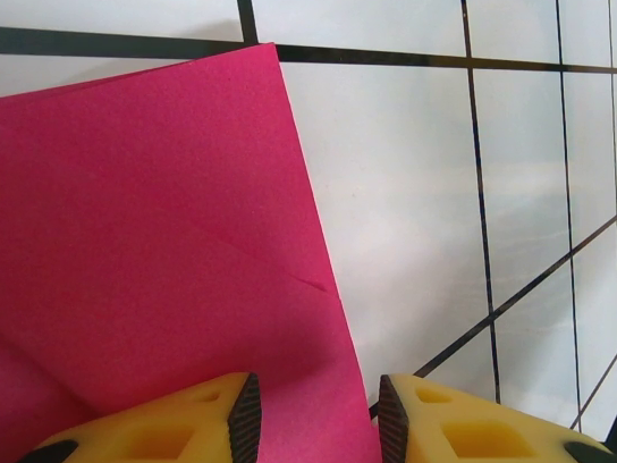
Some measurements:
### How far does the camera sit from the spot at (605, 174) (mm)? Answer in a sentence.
Along the camera's viewing axis, the spot at (605, 174) is 288 millimeters out.

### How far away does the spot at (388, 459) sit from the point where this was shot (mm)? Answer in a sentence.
The depth of the spot at (388, 459) is 85 millimeters.

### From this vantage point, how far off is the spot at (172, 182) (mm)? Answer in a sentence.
Looking through the camera, the spot at (172, 182) is about 83 millimeters away.

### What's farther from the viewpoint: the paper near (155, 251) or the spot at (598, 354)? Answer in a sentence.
Of the paper near (155, 251) and the spot at (598, 354), the one with the larger depth is the spot at (598, 354).

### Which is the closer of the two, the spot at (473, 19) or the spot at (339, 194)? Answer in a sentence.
Comparing the spot at (473, 19) with the spot at (339, 194), the nearer to the camera is the spot at (339, 194).

